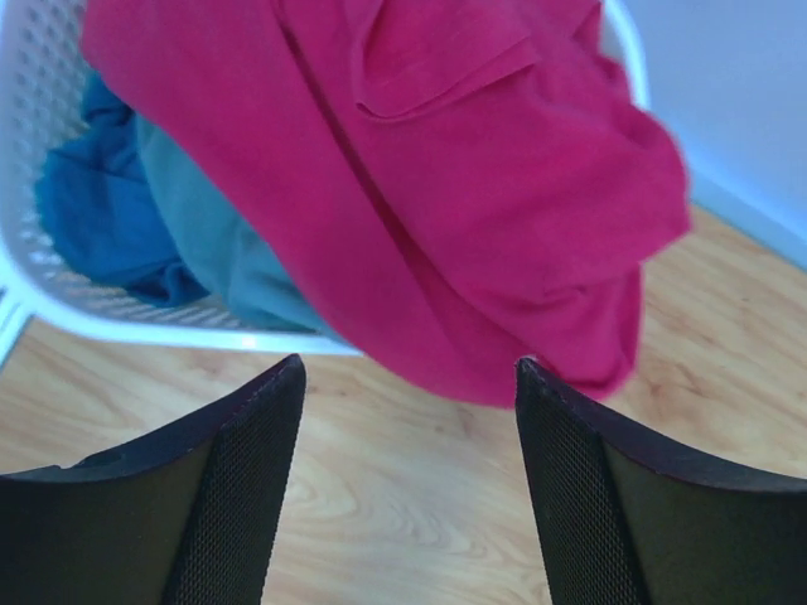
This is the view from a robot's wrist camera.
So if I just push forward from here, do I pass within 4 cm of the cloth located at (469, 179)? yes
How far must the end effector move forward until its tips are level with the cloth located at (469, 179)? In cm, please. Just the number. 9.4
